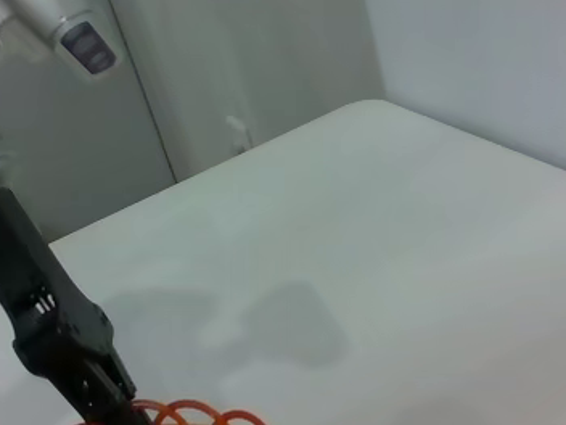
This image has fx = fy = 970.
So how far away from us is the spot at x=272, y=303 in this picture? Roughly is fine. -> around 67 cm
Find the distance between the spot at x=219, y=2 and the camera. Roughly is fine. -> around 150 cm
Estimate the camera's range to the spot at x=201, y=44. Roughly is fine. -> around 164 cm
